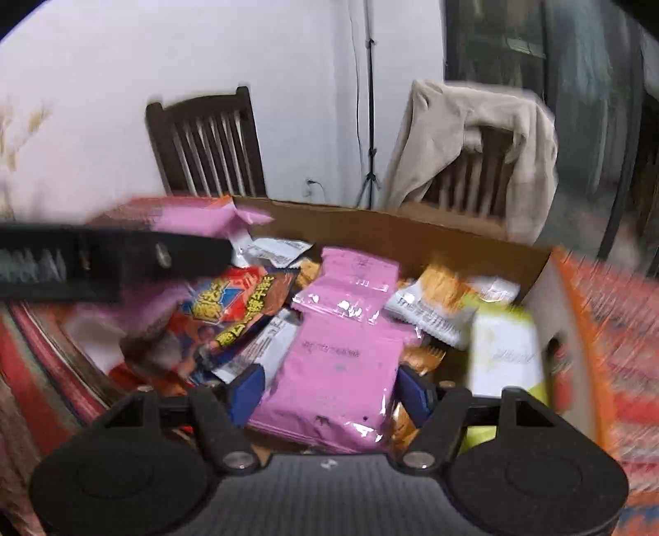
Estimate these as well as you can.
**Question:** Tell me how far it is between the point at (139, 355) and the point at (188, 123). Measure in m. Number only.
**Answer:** 0.759

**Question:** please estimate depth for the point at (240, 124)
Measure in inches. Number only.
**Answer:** 33.5

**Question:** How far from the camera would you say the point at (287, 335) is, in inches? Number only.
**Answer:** 7.6

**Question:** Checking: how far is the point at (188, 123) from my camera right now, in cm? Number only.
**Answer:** 66.6

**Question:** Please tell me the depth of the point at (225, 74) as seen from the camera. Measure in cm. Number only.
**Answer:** 74.5

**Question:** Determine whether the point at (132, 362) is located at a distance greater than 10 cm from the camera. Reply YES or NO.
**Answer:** YES.

